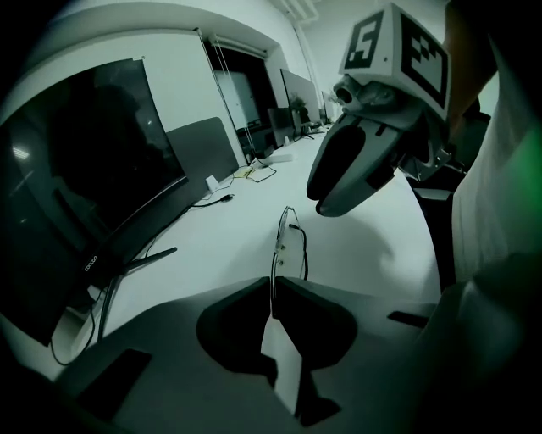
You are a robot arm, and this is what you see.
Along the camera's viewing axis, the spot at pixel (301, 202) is two hundred seventy millimetres out.
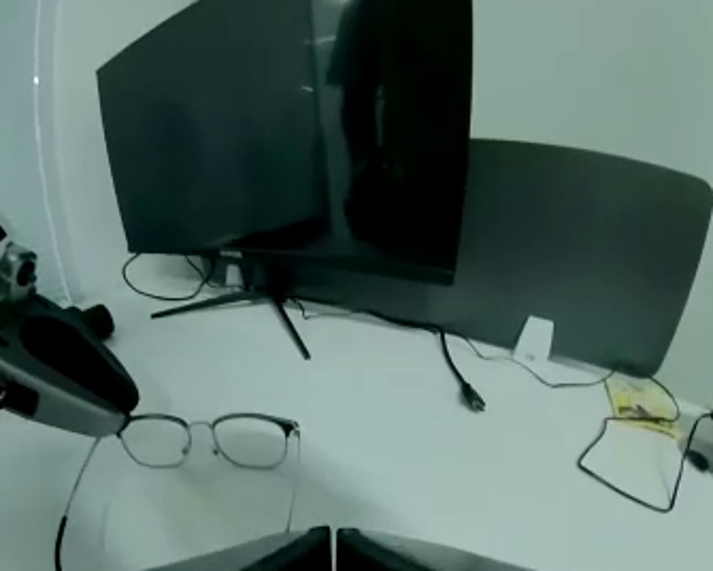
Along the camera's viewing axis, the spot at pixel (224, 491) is one hundred eighty-nine millimetres out.
